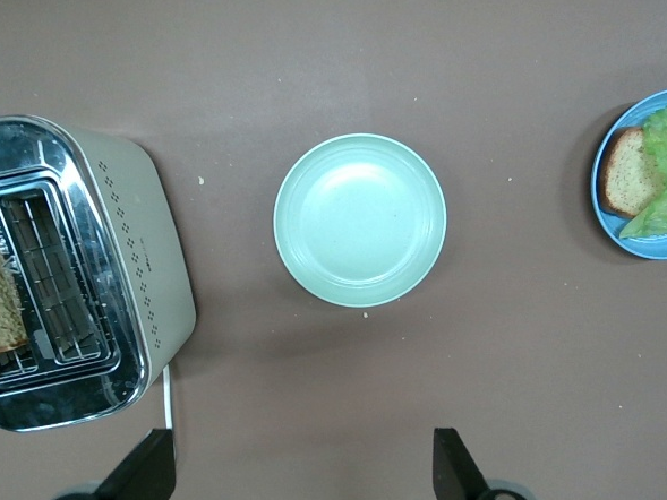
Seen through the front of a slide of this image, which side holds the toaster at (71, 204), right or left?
Left.
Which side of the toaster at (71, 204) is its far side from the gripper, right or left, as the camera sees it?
Left.
